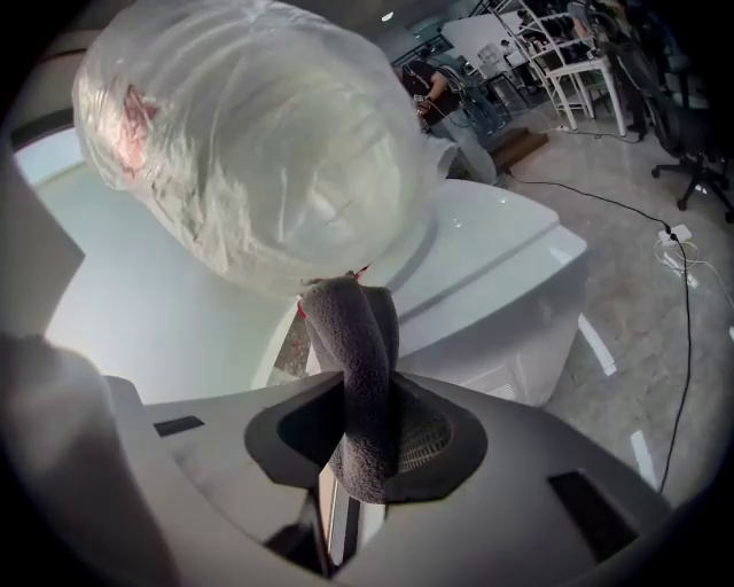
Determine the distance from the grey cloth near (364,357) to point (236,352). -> It's about 63.0 cm.
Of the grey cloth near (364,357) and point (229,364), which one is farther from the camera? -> Farther: point (229,364)
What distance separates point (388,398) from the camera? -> It's 7.3 cm away.
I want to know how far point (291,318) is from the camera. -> Maybe 70.5 cm.
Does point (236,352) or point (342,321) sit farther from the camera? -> Point (236,352) is deeper.
